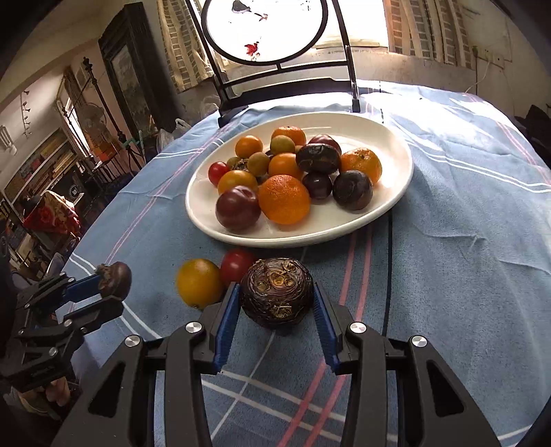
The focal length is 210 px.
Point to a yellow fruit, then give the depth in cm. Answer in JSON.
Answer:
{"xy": [198, 283], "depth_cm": 14.2}

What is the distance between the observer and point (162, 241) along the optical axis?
23.5cm

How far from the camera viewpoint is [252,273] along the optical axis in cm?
12.1

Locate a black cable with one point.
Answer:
(389, 258)

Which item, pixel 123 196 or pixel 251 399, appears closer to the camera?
pixel 251 399

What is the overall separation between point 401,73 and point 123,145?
91.13 inches

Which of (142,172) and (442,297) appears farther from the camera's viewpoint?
(142,172)

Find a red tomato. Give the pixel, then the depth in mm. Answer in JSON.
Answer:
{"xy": [238, 263], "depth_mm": 149}

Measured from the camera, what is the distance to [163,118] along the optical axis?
125.8cm

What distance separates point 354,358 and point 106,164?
345.8 centimetres

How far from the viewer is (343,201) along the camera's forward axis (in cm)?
17.2

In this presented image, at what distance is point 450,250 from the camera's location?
0.412ft

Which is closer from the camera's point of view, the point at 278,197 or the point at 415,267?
the point at 415,267

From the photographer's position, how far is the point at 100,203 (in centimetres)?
240.4

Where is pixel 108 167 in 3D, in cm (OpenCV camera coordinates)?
(-248.1, -99.0, 227.8)

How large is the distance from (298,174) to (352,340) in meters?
0.17

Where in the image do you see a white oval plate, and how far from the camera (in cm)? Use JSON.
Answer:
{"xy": [378, 130], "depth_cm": 22.3}

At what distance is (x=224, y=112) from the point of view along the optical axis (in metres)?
0.50

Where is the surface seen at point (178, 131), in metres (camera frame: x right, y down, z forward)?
(-0.640, -0.665, 1.152)

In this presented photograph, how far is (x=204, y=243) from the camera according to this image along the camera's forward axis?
210 mm

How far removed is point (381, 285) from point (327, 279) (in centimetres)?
4.0
